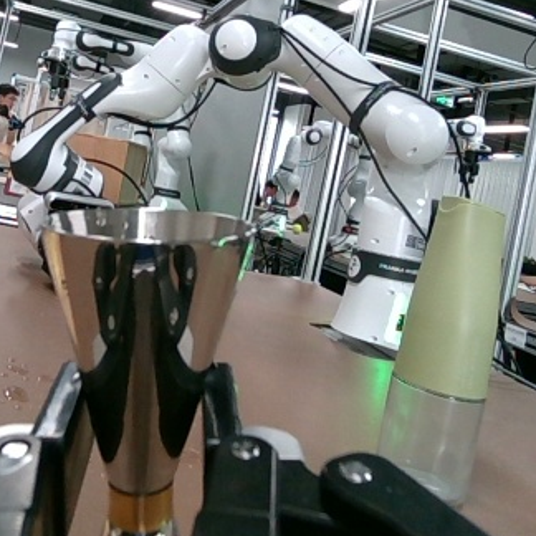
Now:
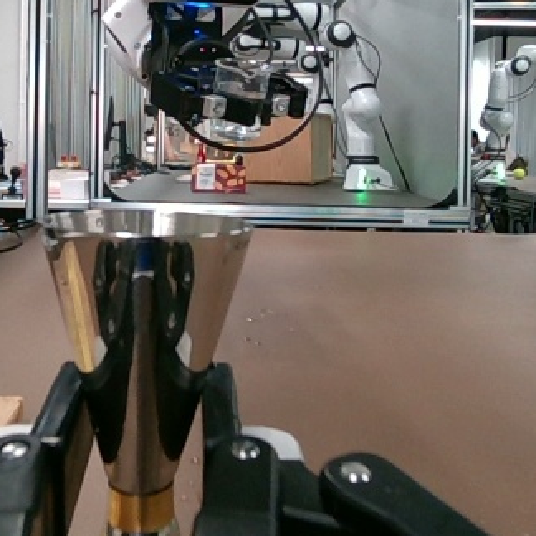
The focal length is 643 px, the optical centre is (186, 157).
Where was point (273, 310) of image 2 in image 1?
hidden
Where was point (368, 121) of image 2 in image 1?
[177, 160]
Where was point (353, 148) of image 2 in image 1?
[160, 180]
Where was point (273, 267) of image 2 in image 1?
hidden
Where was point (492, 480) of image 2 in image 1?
hidden
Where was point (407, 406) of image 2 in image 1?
hidden
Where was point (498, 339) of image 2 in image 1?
[224, 338]
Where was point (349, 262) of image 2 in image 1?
hidden
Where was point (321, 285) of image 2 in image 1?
hidden
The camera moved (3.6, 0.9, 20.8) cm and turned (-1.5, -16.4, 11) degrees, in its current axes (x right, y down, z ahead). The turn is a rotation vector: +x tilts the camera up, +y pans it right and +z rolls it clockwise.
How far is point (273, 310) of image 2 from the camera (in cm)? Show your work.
In image 1: hidden, so can't triangulate
Estimated depth ~ 73.2 cm
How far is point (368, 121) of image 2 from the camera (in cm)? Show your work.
In image 1: (177, 160)
Lens distortion: small
Without the rotation = (177, 160) rotated by (1.5, 16.4, -11) degrees = (363, 126)
Parallax in x = 363 - 368 = -5 px, too small to triangulate
Estimated depth ~ 269.9 cm
